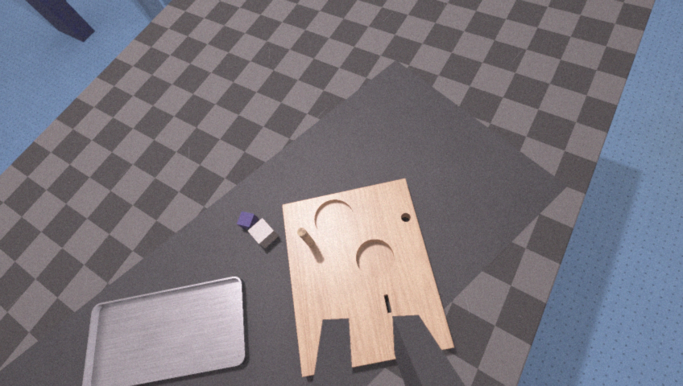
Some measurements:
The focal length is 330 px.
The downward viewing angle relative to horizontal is 66 deg.
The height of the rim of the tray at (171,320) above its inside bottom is 1 cm.
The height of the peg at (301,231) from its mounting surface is 5 cm.
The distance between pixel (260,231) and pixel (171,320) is 14 cm.
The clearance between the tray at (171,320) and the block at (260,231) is 4 cm.
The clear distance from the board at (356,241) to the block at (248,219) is 4 cm.
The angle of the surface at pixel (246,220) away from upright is 89 deg.
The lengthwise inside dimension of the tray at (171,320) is 18 cm.
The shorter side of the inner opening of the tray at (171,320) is 9 cm.
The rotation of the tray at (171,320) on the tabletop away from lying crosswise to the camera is 10 deg.
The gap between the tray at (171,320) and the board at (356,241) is 6 cm.
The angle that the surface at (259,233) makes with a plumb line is 90 deg.
